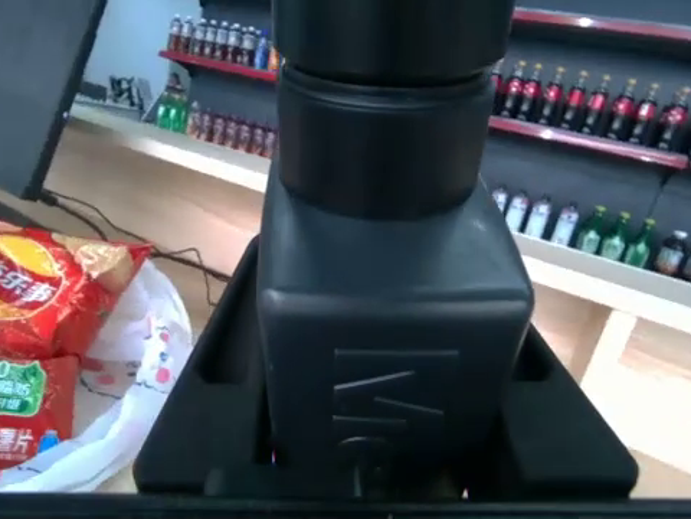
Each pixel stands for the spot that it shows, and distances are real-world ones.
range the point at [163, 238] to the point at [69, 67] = 12 inches
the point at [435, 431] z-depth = 3 inches
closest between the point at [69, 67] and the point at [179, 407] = The point at [179, 407]
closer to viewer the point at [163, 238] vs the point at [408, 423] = The point at [408, 423]
